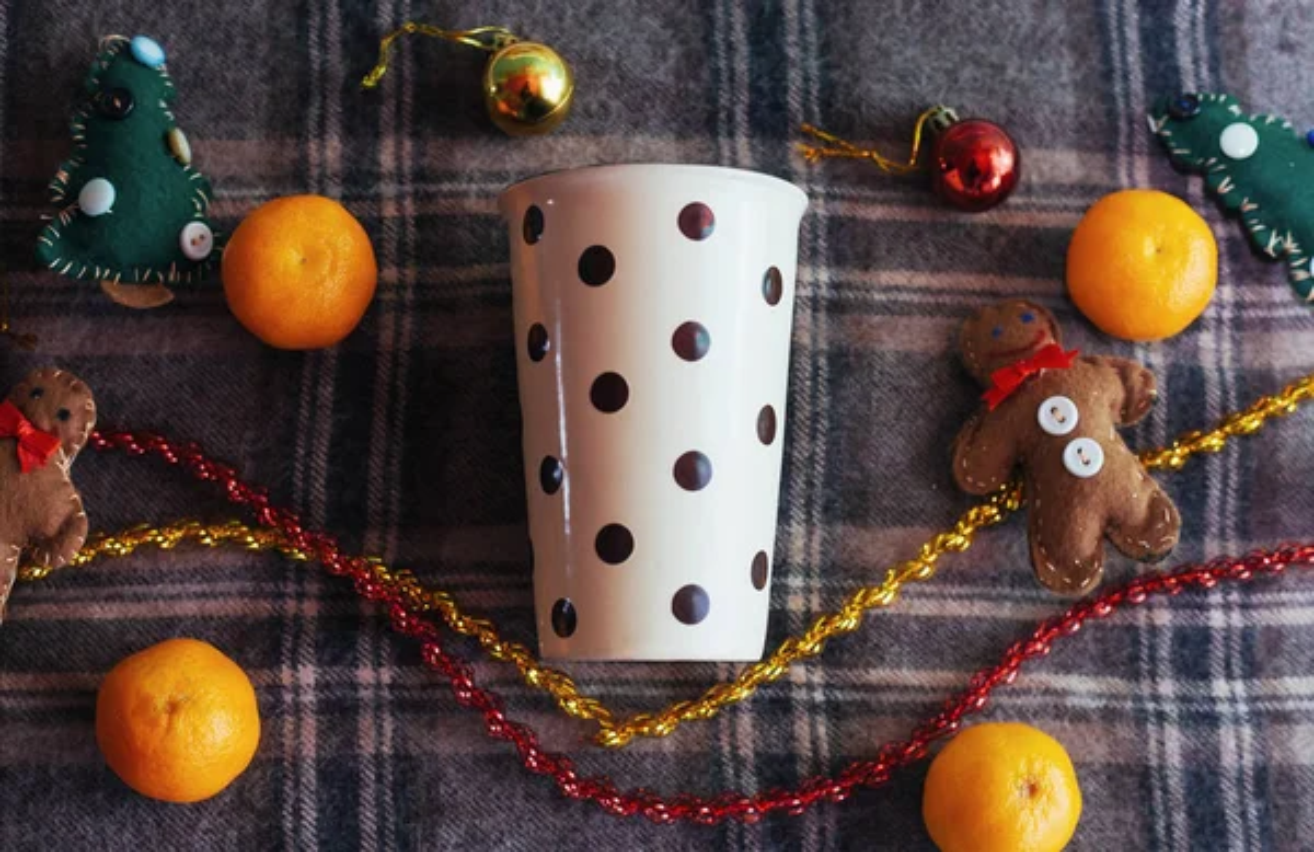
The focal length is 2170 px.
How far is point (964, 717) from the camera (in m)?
0.753
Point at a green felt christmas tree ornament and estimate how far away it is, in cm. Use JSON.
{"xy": [130, 185], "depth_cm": 75.4}
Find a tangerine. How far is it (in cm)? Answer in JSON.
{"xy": [178, 721], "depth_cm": 70.8}
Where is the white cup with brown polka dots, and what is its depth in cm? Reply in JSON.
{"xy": [653, 401], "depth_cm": 68.8}
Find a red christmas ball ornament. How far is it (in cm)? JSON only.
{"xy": [947, 158], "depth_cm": 76.2}
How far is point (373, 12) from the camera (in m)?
0.790
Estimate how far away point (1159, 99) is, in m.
0.792
